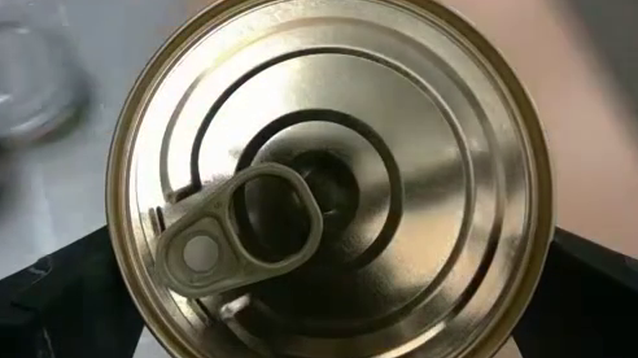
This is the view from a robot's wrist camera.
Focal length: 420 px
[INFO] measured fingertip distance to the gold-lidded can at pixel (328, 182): 22mm.
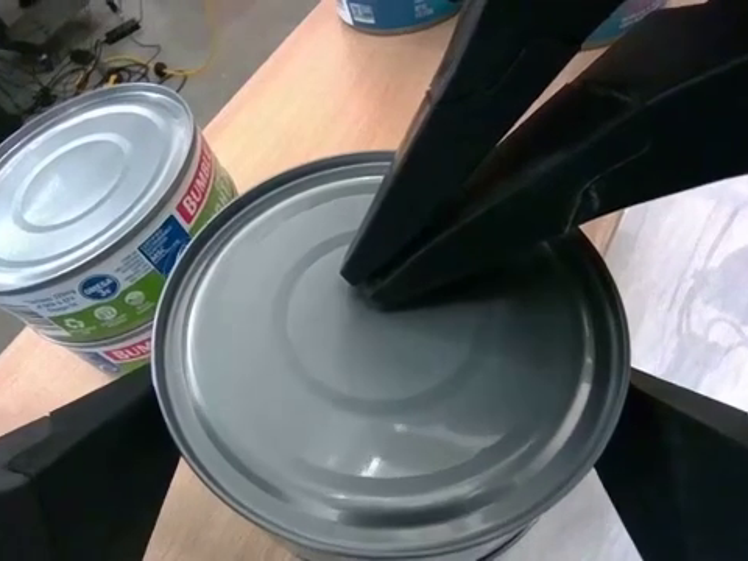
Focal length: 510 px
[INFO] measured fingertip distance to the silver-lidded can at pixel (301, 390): 23mm.
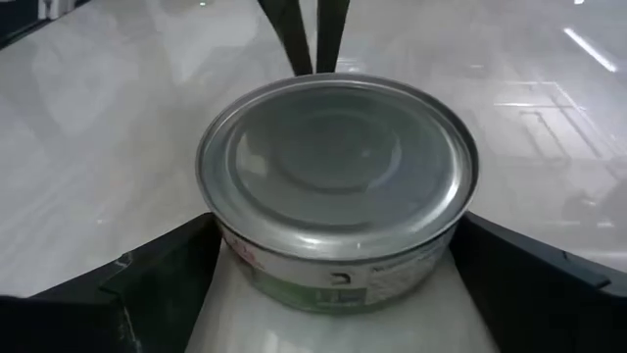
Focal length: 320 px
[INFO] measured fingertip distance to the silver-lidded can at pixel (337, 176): 25mm.
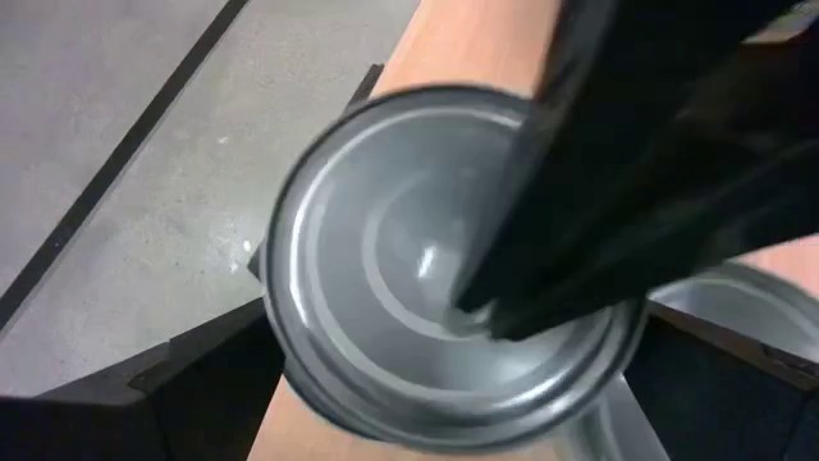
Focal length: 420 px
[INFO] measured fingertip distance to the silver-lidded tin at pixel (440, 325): 26mm.
